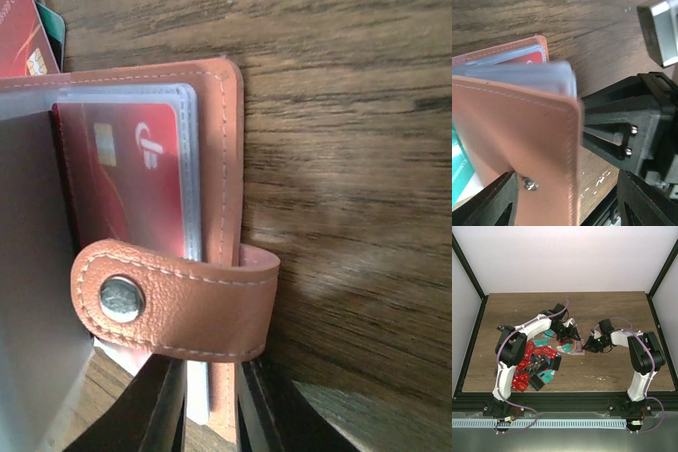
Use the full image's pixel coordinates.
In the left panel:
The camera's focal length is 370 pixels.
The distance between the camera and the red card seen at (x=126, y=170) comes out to 90 mm.
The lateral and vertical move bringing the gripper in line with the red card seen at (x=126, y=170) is 21 mm left and 46 mm up.
